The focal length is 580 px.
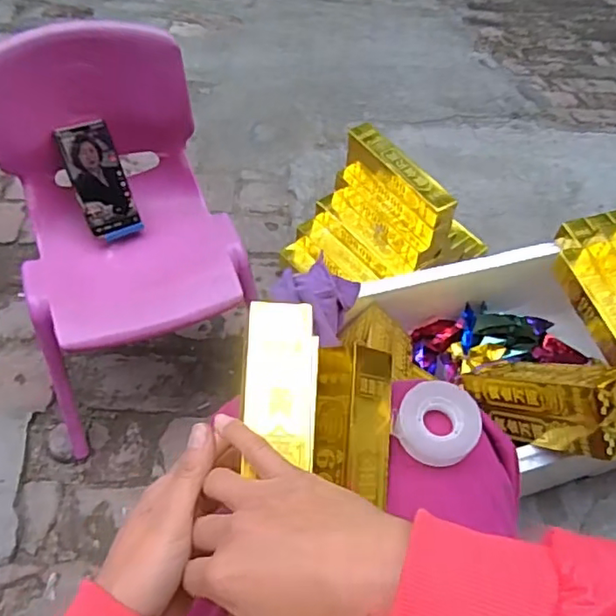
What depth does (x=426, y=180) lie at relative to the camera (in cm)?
90.4

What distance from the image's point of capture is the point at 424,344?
93.5 centimetres

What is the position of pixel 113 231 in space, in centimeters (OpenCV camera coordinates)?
(-28.2, -11.0, 85.0)

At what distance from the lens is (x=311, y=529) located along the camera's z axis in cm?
26.9

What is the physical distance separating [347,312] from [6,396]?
578mm

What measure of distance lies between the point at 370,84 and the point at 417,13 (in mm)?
561

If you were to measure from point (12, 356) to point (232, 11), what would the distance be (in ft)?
4.06

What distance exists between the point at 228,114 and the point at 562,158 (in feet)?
2.51

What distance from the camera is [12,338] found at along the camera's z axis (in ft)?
3.41

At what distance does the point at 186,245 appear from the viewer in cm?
86.9

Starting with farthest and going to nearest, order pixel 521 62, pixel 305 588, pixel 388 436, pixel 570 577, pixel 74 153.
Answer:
1. pixel 521 62
2. pixel 74 153
3. pixel 388 436
4. pixel 305 588
5. pixel 570 577

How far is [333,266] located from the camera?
1.02 metres

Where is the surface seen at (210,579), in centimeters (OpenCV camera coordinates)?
(-4.7, 13.1, 28.2)

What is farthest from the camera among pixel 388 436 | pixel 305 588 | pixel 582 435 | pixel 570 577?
pixel 582 435

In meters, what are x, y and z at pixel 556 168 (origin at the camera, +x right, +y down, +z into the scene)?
(0.545, -0.307, 1.267)

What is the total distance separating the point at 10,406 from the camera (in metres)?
0.95

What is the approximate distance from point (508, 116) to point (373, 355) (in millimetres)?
1172

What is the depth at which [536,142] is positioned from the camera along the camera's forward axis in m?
1.33

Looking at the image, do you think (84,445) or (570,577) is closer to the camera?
(570,577)

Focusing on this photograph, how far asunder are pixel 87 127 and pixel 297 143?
1.899 feet

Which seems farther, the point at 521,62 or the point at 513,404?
the point at 521,62

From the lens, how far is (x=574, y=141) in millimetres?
1337

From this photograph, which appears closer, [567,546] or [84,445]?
[567,546]
